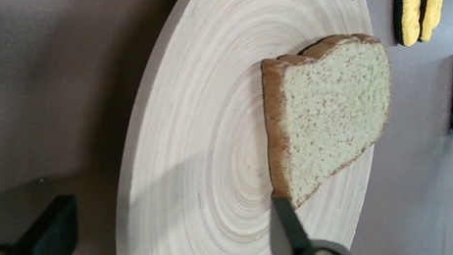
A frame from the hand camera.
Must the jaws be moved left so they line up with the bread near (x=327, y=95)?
No.
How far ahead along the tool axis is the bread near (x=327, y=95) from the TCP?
0.135 m.
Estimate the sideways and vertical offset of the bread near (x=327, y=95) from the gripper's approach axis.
Right: 0.112 m, then up: 0.038 m.
